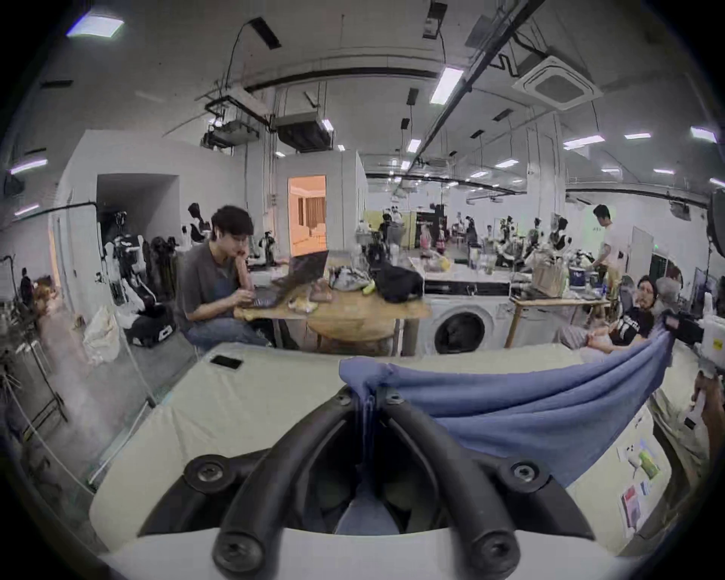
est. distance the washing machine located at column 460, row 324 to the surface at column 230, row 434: 51.1 in
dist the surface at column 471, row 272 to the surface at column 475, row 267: 1.8 in
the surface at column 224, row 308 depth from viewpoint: 40.8 in
